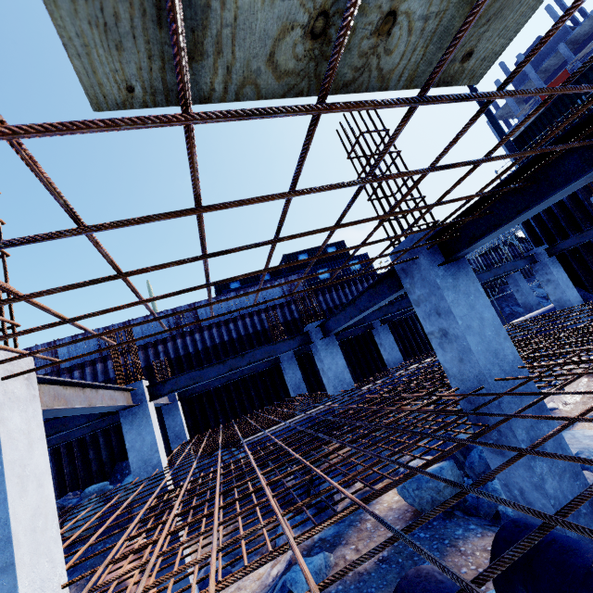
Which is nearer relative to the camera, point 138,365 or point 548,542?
point 548,542

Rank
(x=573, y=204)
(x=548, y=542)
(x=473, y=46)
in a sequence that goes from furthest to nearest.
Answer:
(x=573, y=204)
(x=548, y=542)
(x=473, y=46)

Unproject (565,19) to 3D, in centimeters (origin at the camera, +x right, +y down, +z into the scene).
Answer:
(98, -101, 108)

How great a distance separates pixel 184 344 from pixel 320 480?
419 inches

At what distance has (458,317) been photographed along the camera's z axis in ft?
11.7

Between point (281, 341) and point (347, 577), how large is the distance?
16.4 feet

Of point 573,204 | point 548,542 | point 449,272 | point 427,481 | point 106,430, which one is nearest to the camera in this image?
point 548,542

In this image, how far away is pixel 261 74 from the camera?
1021mm

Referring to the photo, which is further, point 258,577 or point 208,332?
point 208,332

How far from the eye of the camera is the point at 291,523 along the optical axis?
7402 millimetres

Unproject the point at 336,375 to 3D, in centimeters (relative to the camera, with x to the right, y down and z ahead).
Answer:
(110, 217, 812)

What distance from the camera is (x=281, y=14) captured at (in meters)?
0.87

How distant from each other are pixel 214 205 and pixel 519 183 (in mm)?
2741

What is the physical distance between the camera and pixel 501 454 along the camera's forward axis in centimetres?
347

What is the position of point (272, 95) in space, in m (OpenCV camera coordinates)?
(-0.09, -0.75, 1.11)

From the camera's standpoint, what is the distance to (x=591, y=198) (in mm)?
5941

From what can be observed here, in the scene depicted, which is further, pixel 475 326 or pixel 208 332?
pixel 208 332

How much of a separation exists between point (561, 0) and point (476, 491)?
7476cm

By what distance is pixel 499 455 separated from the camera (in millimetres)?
3504

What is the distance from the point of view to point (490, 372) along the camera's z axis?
3.42 metres

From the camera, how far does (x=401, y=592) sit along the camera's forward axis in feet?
7.15

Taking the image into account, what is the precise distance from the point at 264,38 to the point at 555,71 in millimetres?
67860

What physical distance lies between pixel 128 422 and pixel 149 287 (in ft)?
88.6
